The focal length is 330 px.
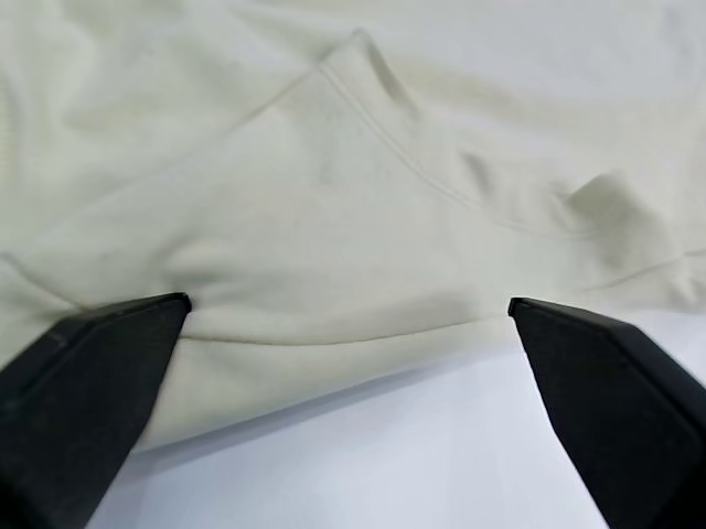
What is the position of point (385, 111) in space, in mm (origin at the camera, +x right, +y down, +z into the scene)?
(12, -62, 121)

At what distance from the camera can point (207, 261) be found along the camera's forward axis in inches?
3.77

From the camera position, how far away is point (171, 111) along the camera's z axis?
4.11 inches

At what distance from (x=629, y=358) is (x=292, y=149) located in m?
0.101

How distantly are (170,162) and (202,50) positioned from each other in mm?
40

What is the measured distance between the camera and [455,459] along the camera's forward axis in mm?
125

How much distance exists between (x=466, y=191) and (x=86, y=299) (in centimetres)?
12.9

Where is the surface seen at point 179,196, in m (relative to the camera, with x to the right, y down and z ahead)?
(-0.051, -0.025, 0.097)

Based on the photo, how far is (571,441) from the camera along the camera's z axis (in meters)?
0.072

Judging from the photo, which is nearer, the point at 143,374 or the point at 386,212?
the point at 143,374

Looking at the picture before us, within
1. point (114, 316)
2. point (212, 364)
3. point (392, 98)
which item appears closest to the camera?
point (114, 316)

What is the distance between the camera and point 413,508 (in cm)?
11.9

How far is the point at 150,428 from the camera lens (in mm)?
87

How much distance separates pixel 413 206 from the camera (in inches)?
4.73

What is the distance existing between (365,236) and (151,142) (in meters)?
0.071

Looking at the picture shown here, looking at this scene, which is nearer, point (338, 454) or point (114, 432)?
point (114, 432)

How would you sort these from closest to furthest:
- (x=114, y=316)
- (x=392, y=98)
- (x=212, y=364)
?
(x=114, y=316) → (x=212, y=364) → (x=392, y=98)

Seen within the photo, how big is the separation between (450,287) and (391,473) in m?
0.069

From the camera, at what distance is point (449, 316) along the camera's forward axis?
119mm

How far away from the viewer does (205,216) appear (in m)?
0.099

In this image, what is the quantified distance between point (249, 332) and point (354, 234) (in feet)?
0.148

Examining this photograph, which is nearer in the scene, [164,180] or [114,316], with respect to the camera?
[114,316]

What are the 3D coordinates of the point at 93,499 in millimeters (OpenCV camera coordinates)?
(-50, 42, 64)
